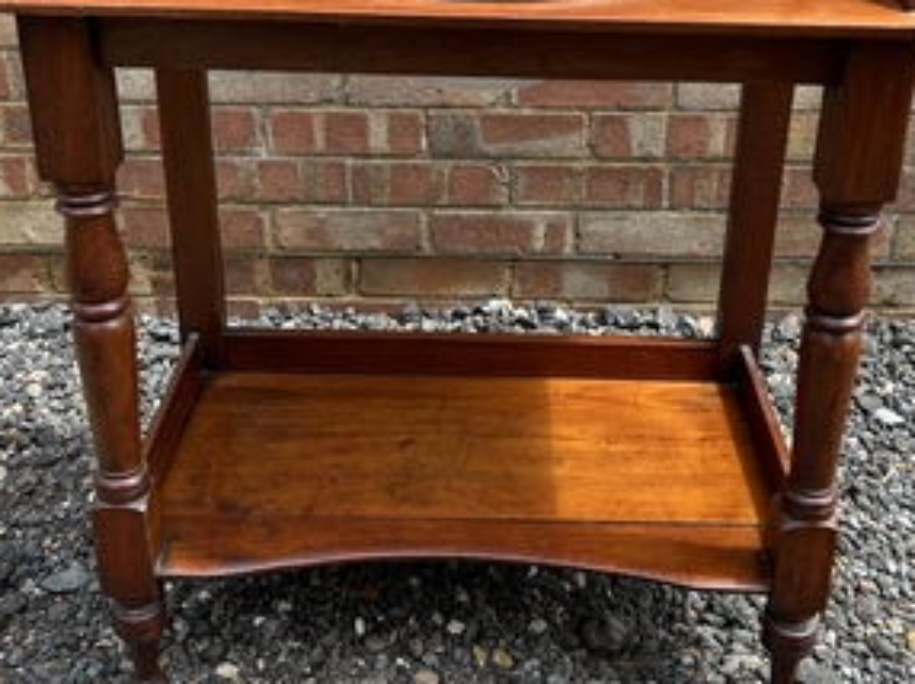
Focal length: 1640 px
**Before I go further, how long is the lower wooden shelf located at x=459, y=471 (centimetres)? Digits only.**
63.2

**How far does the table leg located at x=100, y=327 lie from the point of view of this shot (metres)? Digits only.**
1.470

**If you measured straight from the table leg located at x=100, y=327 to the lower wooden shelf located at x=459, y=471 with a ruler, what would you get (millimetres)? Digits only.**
418

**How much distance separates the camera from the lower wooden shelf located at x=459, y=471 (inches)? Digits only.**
66.5

